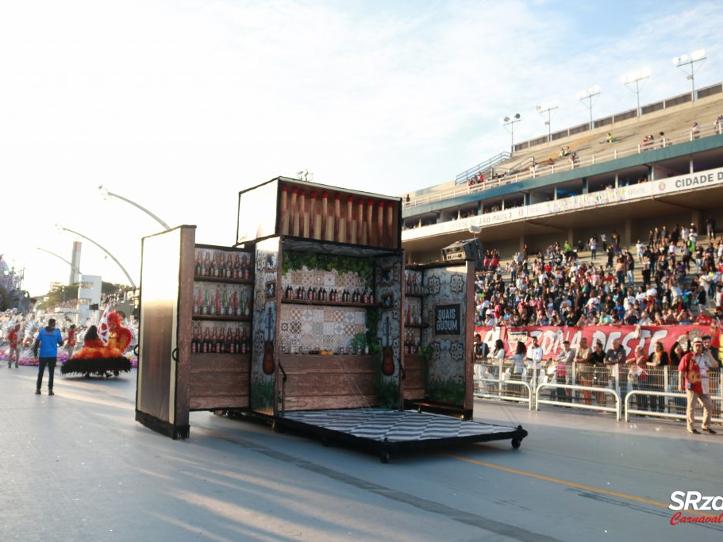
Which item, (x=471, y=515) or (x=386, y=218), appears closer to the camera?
(x=471, y=515)

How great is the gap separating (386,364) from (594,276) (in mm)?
17902

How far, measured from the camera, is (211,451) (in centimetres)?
908

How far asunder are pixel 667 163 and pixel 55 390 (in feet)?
110

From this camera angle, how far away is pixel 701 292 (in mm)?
22653

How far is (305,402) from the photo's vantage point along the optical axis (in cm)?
1180

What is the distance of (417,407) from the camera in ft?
43.3

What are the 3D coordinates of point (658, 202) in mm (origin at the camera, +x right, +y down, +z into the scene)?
(16168, -3717, 35015)

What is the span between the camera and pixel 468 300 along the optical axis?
41.9 ft

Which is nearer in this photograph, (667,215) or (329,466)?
(329,466)

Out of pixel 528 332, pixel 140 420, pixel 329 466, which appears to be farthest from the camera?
pixel 528 332

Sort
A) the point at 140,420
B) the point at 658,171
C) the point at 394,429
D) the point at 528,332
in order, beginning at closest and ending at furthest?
the point at 394,429 → the point at 140,420 → the point at 528,332 → the point at 658,171

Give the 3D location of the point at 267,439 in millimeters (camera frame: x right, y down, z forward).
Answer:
(-1516, 2725, 10456)

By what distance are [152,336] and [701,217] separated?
112 feet

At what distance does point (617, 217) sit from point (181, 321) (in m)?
34.5

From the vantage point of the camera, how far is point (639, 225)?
1537 inches

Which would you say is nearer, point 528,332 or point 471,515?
point 471,515

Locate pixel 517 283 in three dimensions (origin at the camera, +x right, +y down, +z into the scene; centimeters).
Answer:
(791, 65, 3273)

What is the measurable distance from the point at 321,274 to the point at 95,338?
13.6 m

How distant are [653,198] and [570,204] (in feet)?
17.1

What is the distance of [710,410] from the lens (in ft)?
41.1

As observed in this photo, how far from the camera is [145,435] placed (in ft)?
34.1

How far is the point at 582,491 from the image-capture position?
711cm
